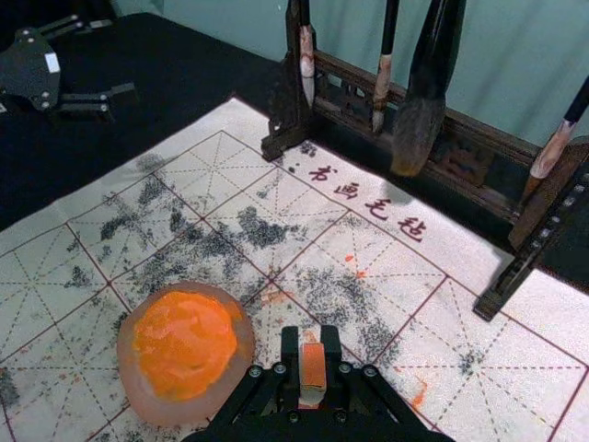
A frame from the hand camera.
Q: I want the depth gap: how far behind the spot at 380,273 is the spot at 213,214 (millimetres)? Reply in plain English.
A: That's about 59 millimetres.
Q: Estimate how far the spot at 213,214 lies from the spot at 431,295 in the physical scene. Use millimetres. Reply in plain English.
A: ~204 millimetres
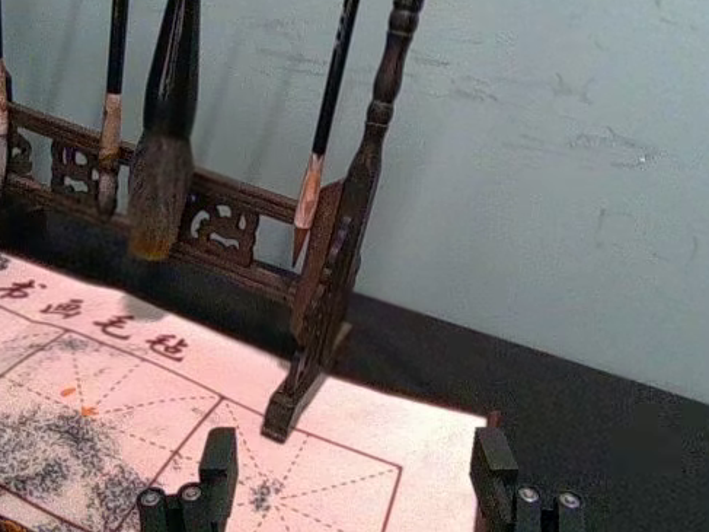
Q: Estimate how far the spot at 288,490 lies from the spot at 350,319 in the physical scene. Use millimetres. Reply in plain English.
A: ~161 millimetres
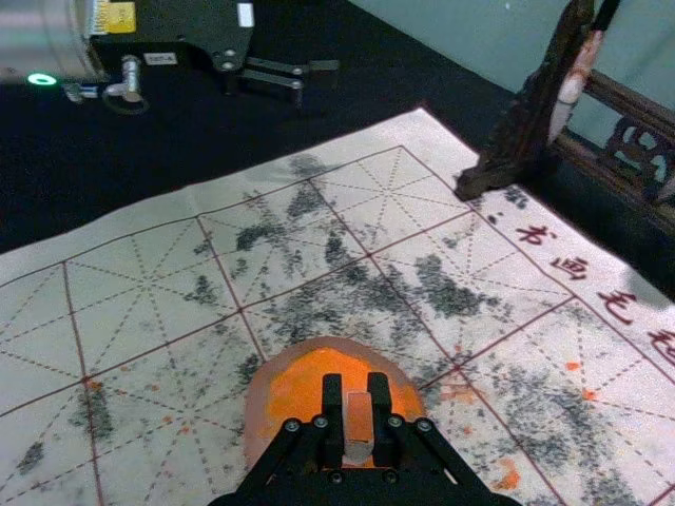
Q: Estimate how far the spot at 615,270 lies from the spot at 357,447 in the physical scene. Use millimetres. Reply in plain English.
A: ~241 millimetres
